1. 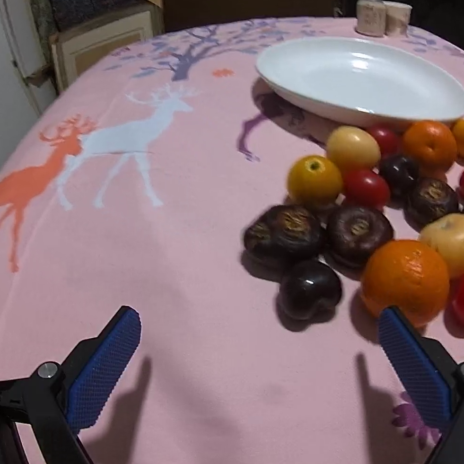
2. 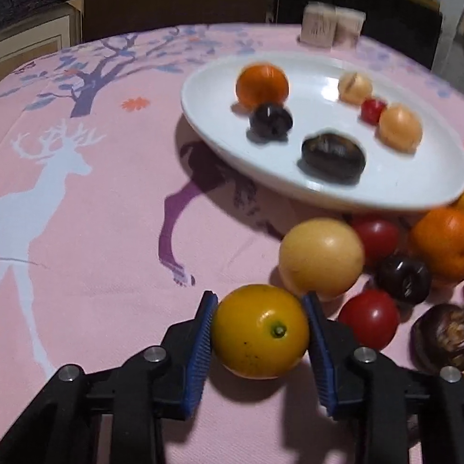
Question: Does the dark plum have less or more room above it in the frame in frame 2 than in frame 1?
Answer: less

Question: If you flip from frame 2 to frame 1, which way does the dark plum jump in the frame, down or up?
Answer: down

